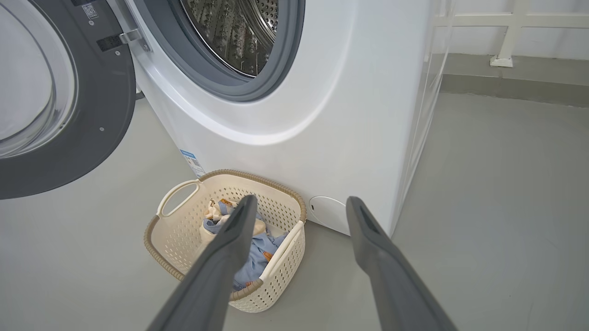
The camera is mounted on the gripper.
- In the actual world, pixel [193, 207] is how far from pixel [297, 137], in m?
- Roughly 0.303 metres in a straight line.
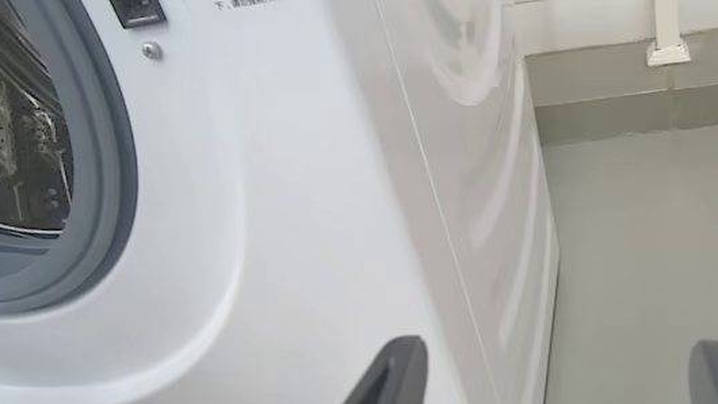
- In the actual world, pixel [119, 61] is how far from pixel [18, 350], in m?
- Roughly 0.255 metres in a straight line.
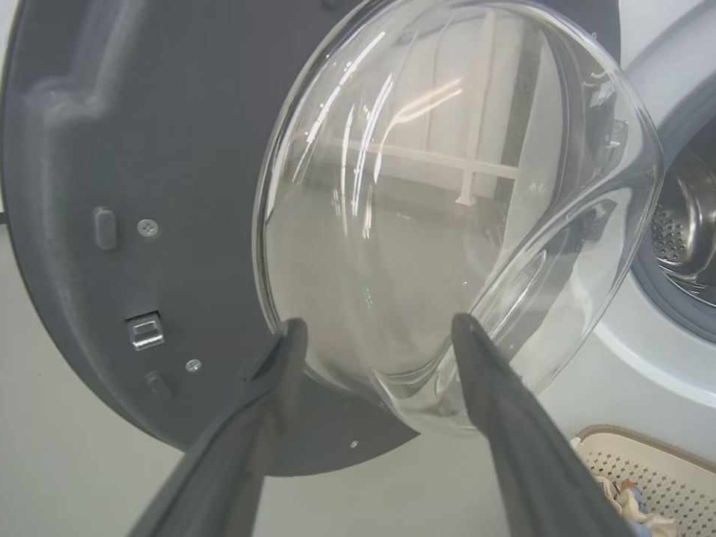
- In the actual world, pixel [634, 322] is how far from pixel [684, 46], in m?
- Roughly 0.313 metres in a straight line.
